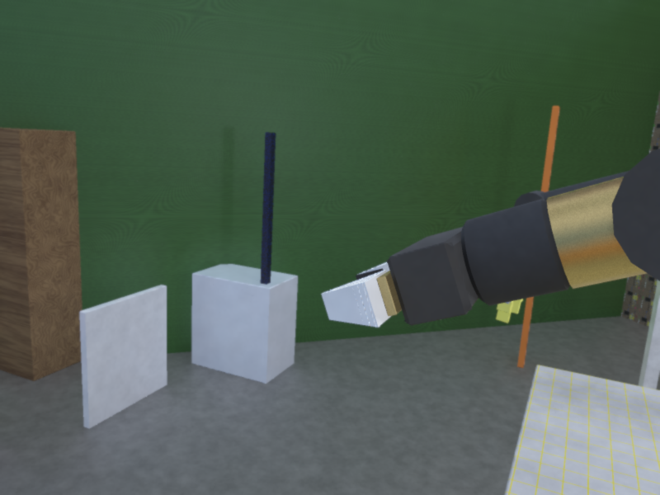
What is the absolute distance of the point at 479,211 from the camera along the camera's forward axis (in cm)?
362.3

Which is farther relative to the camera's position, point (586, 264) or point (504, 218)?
point (504, 218)

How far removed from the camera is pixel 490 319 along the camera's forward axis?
12.612ft

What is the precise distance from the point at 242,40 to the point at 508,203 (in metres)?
1.983

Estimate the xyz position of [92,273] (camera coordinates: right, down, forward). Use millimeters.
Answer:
(-1230, 135, 2881)

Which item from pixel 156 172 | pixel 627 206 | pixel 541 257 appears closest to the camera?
pixel 627 206

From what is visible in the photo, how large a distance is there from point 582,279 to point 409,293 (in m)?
0.094

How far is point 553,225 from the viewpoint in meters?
0.300

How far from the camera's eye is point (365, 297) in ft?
1.025

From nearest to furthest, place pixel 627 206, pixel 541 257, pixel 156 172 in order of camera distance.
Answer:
1. pixel 627 206
2. pixel 541 257
3. pixel 156 172

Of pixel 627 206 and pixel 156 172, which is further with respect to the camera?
pixel 156 172

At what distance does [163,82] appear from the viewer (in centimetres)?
280.3

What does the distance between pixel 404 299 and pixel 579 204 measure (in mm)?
108

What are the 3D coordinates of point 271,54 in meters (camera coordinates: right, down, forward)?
(-0.314, -1.024, 2.954)

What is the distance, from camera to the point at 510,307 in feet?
3.449

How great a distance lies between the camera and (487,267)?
315 millimetres

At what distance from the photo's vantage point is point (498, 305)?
41.85 inches

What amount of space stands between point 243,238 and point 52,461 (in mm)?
1453

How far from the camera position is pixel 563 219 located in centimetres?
29.8

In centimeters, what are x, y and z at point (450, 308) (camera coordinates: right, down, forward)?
(6.8, 3.4, 31.3)

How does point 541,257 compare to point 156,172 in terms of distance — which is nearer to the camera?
point 541,257

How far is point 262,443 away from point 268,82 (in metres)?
1.828

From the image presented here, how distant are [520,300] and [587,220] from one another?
87.6cm
